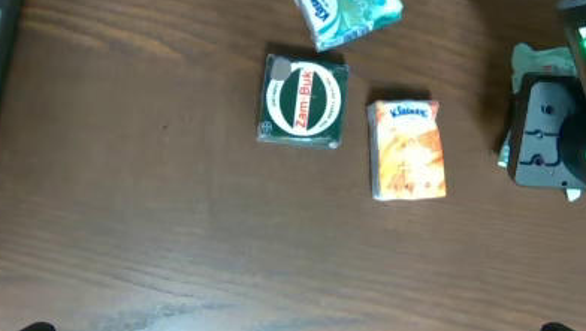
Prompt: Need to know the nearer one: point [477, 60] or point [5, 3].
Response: Point [5, 3].

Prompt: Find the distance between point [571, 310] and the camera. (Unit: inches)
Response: 15.4 in.

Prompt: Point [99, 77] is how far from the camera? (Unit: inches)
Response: 14.7 in.

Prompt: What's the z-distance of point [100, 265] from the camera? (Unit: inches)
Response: 14.2 in.

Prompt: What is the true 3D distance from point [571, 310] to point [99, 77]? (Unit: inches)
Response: 16.6 in.

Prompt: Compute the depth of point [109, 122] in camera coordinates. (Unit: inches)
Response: 14.6 in.

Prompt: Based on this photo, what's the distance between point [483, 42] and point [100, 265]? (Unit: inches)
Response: 13.9 in.

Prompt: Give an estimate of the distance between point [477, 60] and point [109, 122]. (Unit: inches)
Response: 11.8 in.

